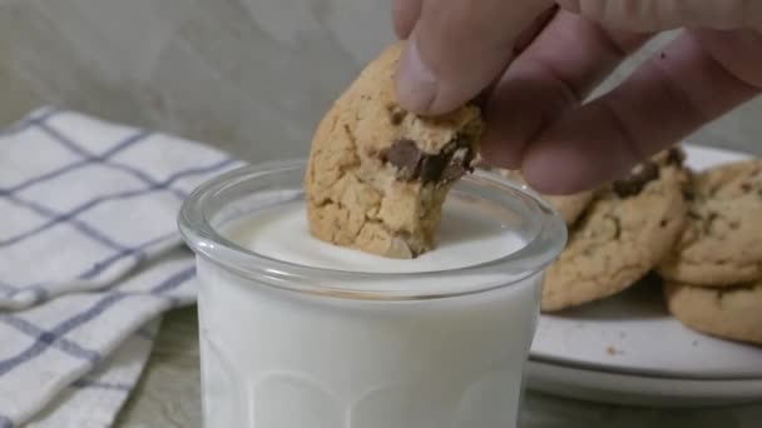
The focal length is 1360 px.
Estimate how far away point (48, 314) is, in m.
0.431
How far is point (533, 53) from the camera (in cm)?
37.6
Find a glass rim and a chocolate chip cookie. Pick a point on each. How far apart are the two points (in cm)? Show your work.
Glass rim: pixel (325, 275), depth ≈ 27.7 cm
Chocolate chip cookie: pixel (385, 167), depth ≈ 31.1 cm
Difference in the image plane ≈ 2.6 cm
Depth difference = 31.1 - 27.7 = 3.4 cm
Distance = √(difference in the image plane² + depth difference²) = √(2.6² + 3.4²) = 4.3 cm
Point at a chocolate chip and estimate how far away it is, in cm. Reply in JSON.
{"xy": [430, 163], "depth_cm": 30.5}
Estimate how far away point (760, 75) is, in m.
0.351
